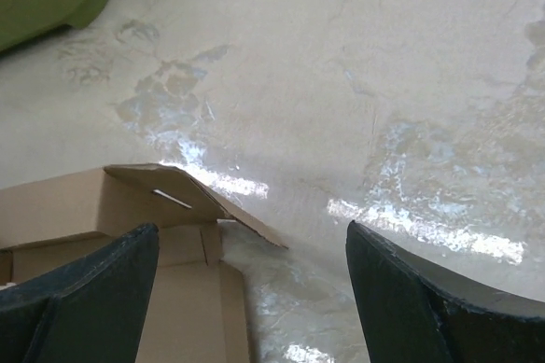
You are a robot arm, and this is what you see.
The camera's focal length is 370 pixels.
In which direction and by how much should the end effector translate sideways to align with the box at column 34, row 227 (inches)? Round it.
left 4 inches
